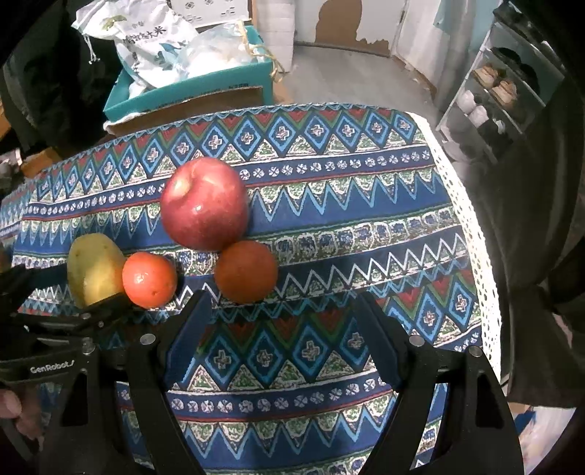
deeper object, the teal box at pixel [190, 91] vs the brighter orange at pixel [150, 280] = teal box
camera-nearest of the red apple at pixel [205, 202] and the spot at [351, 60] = red apple at pixel [205, 202]
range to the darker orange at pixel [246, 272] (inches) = 5.8
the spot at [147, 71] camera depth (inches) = 12.5
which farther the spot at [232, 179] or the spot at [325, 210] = spot at [325, 210]
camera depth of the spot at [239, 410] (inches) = 5.4
